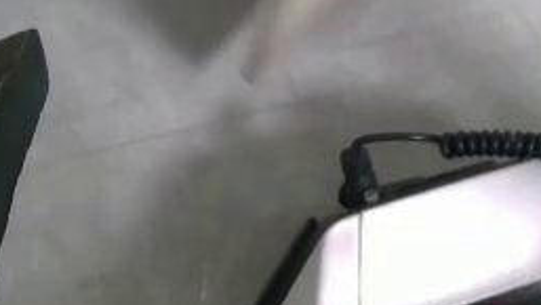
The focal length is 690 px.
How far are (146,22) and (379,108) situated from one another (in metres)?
0.280

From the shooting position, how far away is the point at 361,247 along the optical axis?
20.47 inches

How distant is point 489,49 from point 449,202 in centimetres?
34.7

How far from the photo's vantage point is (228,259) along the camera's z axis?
0.745 meters

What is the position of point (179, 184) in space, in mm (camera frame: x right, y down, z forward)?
(-99, 33, 745)

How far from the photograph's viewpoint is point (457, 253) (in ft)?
1.741

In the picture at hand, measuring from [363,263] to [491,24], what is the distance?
0.420 meters

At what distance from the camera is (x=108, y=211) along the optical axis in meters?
0.732

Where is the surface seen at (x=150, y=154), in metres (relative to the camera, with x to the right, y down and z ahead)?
(-0.131, 0.001, 0.744)

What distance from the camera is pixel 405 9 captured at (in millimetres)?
801

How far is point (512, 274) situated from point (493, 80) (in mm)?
329

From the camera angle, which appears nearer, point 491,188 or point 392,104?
point 491,188

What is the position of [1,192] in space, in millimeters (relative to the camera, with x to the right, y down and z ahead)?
(-44, 6, 111)

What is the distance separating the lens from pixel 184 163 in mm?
747

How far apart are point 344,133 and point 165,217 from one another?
0.217m

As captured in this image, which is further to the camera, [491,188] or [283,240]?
[283,240]

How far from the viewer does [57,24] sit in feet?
2.436

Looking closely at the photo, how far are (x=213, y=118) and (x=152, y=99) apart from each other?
7.0 centimetres

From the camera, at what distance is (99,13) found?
0.750 meters

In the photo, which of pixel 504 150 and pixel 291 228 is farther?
pixel 291 228

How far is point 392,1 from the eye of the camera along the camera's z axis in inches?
31.52
